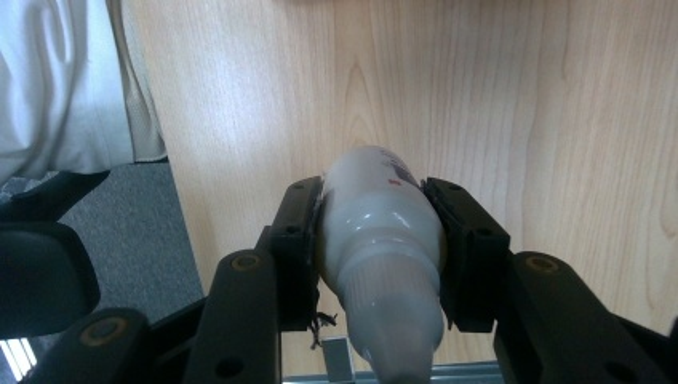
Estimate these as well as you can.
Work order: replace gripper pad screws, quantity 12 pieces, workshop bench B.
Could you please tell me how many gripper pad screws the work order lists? The work order lists 12 pieces.
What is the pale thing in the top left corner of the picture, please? It is a piece of white or pale fabric, which looks like clothing.
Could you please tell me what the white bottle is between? The white bottle is between the two black jaws of the gripper.
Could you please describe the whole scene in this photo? A black two-jaw gripper is holding a white plastic bottle with a tapered top above a light wood-grain surface. To the left, there is grey carpet, a black object that looks like part of a chair, and some pale fabric.
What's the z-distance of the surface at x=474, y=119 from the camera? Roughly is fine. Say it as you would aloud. Two hundred twenty-two millimetres
